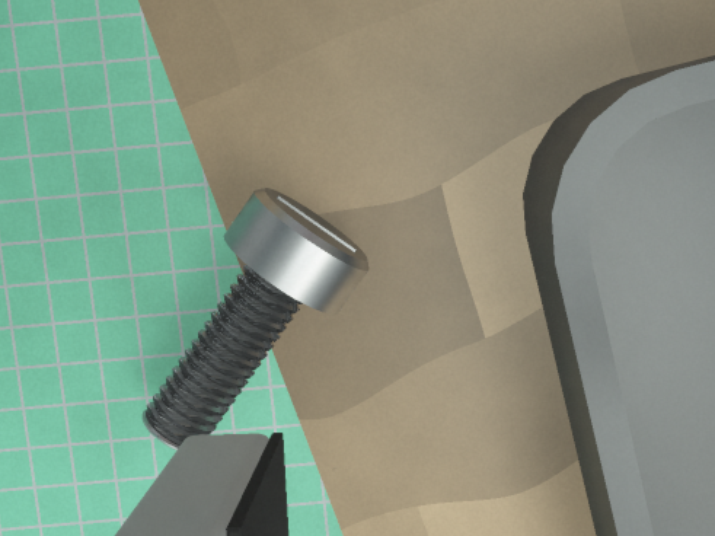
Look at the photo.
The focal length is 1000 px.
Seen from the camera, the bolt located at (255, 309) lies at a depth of 21.5 cm.
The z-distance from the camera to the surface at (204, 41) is 22.9 cm.
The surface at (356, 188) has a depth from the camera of 23.2 cm.
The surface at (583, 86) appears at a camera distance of 22.6 cm.
